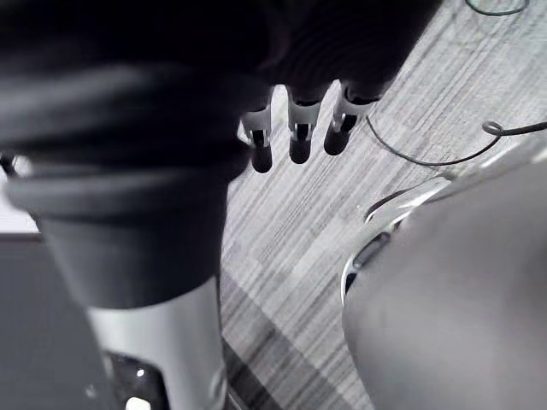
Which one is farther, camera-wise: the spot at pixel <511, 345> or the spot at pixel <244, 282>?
Comparing the spot at pixel <511, 345> with the spot at pixel <244, 282>, the object at greater depth is the spot at pixel <244, 282>.

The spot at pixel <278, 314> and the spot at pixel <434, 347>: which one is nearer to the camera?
Out of the spot at pixel <278, 314> and the spot at pixel <434, 347>, closest to the camera is the spot at pixel <434, 347>.

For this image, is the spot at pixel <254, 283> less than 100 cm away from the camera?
Yes

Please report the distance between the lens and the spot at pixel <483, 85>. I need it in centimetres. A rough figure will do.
From the lens, the spot at pixel <483, 85> is about 53 cm away.

